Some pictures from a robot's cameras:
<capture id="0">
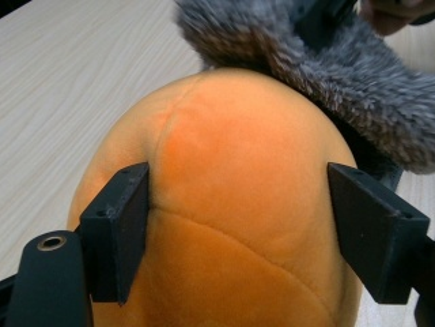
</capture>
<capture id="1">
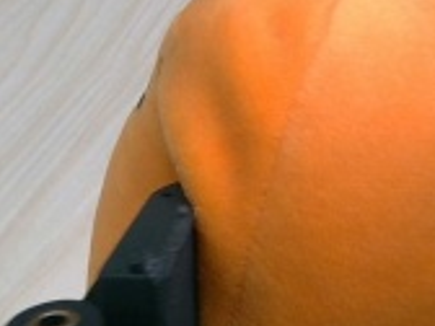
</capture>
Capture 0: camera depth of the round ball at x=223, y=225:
8cm
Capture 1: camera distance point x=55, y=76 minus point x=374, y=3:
23cm
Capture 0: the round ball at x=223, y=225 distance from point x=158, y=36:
33cm
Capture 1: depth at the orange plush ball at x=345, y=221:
8cm
